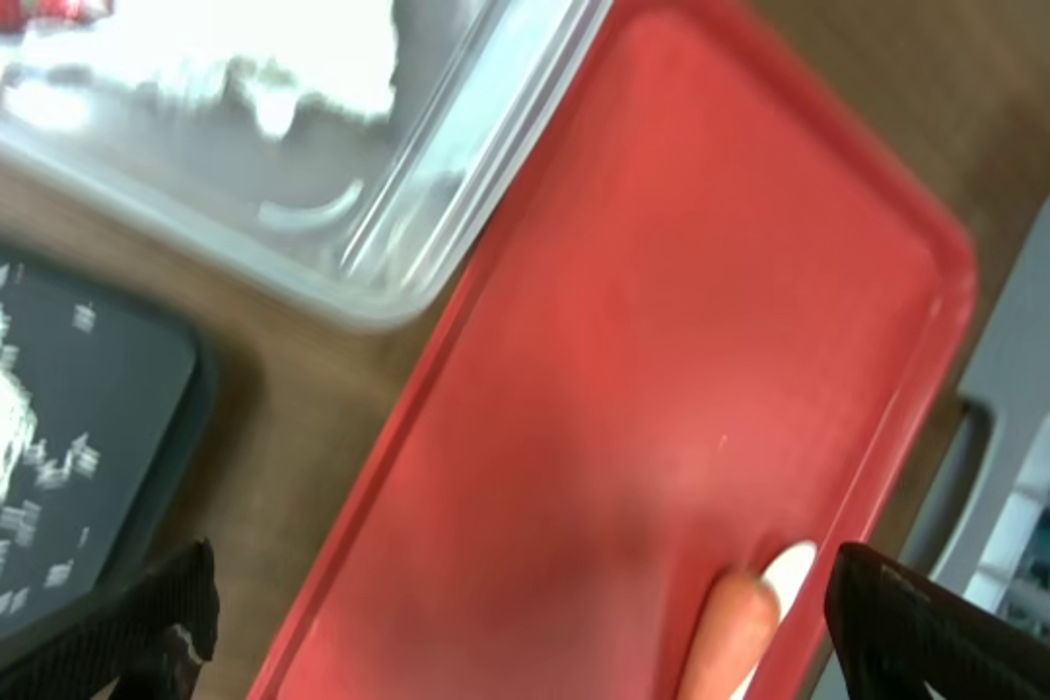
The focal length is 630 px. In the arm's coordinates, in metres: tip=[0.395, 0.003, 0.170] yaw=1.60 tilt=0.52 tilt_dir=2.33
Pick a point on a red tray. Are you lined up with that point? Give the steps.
Red tray: pixel (662, 411)
Going straight down, the gripper lands at: (352, 382)
Offset right in the picture ≈ 0.153 m
Offset up in the picture ≈ -0.022 m
Picture right, in the arm's axes = (cos(yaw), sin(yaw)) = (cos(1.60), sin(1.60)) = (-0.029, 1.000)
Picture up, in the arm's axes = (-sin(yaw), cos(yaw)) = (-1.000, -0.029)
Move = offset right × picture right + offset up × picture up = 0.153 × (-0.029, 1.000) + (-0.022) × (-1.000, -0.029) = (0.018, 0.154) m
Goal = tip + move = (0.395, 0.003) + (0.018, 0.154) = (0.413, 0.157) m
Distance to move = √(0.018² + 0.154²) = 0.155 m
Lined up (within 0.02 m)? 0.155 ≥ 0.02, so no
